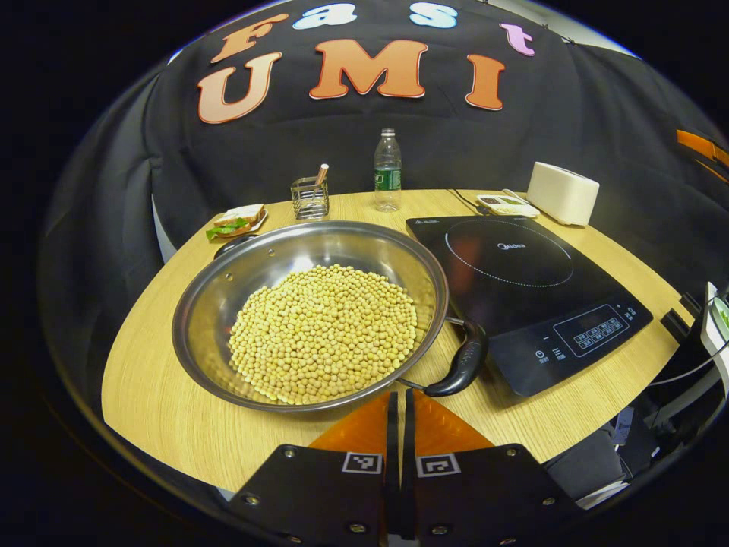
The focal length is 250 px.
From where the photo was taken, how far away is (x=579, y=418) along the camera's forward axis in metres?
0.12

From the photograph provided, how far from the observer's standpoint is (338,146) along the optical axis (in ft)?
2.34

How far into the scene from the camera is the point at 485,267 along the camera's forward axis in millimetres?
271

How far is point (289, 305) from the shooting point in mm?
270

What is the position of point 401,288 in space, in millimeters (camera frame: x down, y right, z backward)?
(19, 42, -273)

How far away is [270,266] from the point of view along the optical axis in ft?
1.05

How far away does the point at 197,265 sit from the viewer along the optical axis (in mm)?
437

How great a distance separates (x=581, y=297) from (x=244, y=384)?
1.240 ft

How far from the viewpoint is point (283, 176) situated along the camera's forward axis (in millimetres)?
766

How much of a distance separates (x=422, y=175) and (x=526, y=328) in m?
0.78

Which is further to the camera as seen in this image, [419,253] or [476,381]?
[419,253]

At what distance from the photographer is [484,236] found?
13.31 inches

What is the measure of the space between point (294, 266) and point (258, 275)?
0.05 metres

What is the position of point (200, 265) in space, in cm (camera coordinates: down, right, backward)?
(-2.1, -35.8, -43.7)

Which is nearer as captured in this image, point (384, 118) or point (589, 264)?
point (589, 264)

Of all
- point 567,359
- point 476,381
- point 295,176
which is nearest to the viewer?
point 567,359

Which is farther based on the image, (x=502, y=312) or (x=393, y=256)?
(x=393, y=256)

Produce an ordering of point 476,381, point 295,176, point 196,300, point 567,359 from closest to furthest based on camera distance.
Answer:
point 567,359 → point 476,381 → point 196,300 → point 295,176

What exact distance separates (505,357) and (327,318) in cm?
17.7

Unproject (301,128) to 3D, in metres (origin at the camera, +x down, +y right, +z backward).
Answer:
(-0.541, -0.230, -0.656)

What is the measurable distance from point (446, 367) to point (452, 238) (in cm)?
21.6

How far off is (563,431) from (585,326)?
0.422 ft

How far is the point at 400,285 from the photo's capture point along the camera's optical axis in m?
0.28
